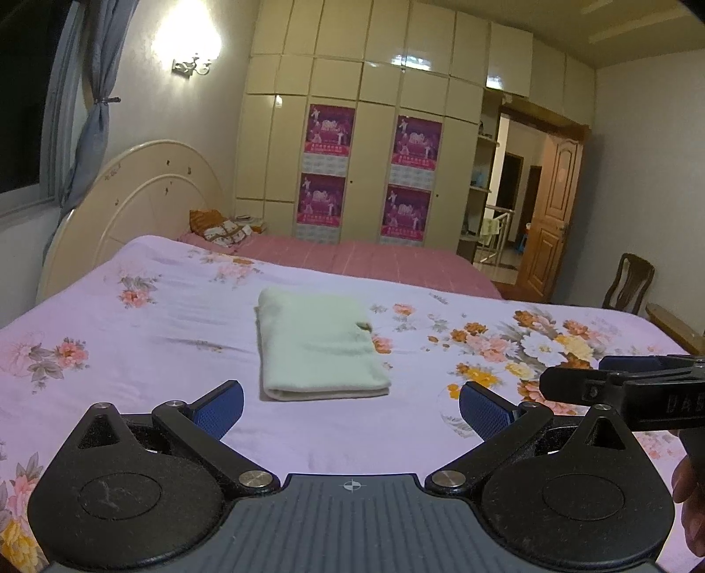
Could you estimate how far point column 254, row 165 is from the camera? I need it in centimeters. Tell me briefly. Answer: The camera is separated from point column 254, row 165 by 260.9 cm.
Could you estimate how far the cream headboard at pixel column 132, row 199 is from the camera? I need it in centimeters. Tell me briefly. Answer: The camera is separated from the cream headboard at pixel column 132, row 199 by 123.9 cm.
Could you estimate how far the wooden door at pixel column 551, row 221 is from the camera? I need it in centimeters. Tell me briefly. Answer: The camera is separated from the wooden door at pixel column 551, row 221 by 299.0 cm.
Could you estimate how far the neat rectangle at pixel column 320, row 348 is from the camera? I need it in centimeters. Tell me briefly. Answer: The camera is separated from the neat rectangle at pixel column 320, row 348 by 50.5 cm.
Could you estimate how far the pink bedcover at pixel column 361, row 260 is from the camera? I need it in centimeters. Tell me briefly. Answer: The camera is separated from the pink bedcover at pixel column 361, row 260 by 196.8 cm.
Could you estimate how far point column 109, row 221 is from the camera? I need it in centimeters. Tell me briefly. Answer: The camera is separated from point column 109, row 221 by 109.6 cm.
